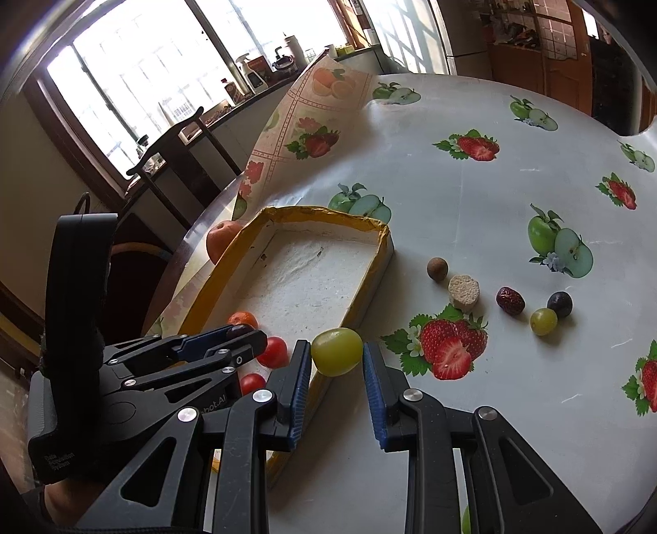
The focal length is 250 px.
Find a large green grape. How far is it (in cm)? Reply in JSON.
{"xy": [336, 351], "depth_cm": 11.8}
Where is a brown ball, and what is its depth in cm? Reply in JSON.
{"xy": [437, 269], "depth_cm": 22.5}
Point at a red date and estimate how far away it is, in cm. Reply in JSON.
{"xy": [510, 301], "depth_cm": 18.3}
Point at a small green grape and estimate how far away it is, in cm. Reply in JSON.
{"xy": [543, 321], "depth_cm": 15.8}
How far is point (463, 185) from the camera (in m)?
0.260
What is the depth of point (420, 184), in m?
0.285
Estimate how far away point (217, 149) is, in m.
0.995
